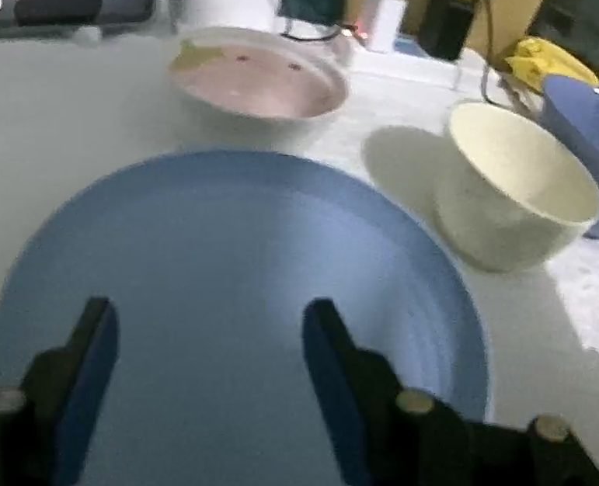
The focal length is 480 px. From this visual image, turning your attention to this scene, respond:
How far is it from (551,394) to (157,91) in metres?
0.328

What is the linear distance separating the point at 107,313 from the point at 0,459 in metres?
0.051

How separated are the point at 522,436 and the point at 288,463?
0.368 ft

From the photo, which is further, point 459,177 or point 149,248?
point 459,177

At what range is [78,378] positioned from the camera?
8.3 centimetres

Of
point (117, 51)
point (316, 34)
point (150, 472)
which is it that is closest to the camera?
point (150, 472)

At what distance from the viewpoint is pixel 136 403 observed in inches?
6.52

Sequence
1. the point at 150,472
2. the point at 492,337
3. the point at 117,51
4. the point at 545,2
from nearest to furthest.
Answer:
the point at 150,472, the point at 492,337, the point at 117,51, the point at 545,2

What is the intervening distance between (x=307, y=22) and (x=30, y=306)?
42.8 centimetres

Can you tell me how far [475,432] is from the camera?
0.084 m

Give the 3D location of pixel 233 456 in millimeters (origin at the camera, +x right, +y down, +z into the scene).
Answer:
(-22, 81, 166)

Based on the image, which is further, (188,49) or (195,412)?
(188,49)

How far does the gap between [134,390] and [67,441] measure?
102 millimetres

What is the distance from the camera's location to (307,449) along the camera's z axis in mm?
177

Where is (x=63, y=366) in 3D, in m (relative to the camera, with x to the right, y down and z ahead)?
(-0.045, 0.026, 0.084)

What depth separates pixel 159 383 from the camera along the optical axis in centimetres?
17.4

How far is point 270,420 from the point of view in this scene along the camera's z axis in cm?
18.1

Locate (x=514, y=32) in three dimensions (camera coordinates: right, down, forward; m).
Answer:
(0.271, -0.239, 0.494)

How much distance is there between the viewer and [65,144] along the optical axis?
25.9cm

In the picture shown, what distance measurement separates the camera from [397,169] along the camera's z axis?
1.104 feet

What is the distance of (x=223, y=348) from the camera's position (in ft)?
0.634

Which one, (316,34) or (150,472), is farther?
(316,34)

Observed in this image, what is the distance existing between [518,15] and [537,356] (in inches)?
16.20
